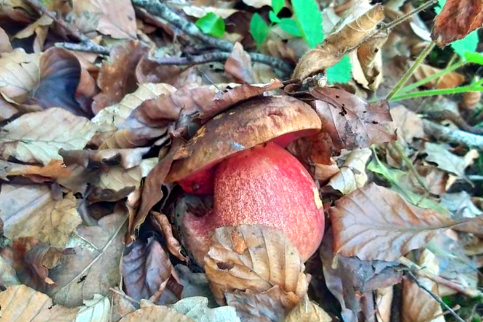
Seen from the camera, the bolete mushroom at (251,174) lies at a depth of 348 millimeters.
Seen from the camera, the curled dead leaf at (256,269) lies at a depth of 337 millimeters.
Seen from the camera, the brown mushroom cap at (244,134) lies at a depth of 327 millimeters.
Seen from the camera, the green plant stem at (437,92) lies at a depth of 404 millimeters.
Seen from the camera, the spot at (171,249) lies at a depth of 359 millimeters.
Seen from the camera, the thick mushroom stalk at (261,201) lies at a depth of 344 millimeters.
